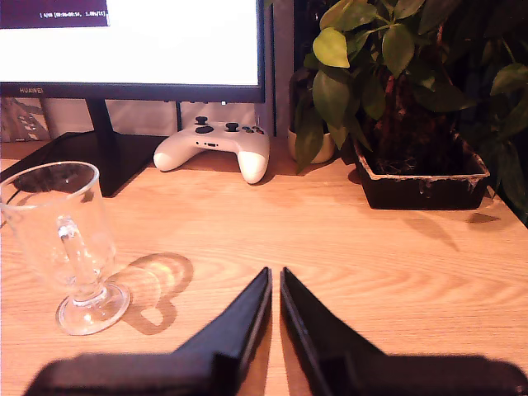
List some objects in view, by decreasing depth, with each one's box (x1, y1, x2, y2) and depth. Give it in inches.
small beige pot: [288, 130, 335, 164]; 20.5 in
potted green plant: [288, 68, 335, 172]; 19.5 in
white game controller: [153, 116, 270, 184]; 19.2 in
black computer monitor: [0, 0, 265, 196]; 16.3 in
potted green plant: [295, 0, 528, 209]; 15.2 in
clear glass mug: [0, 162, 130, 335]; 8.5 in

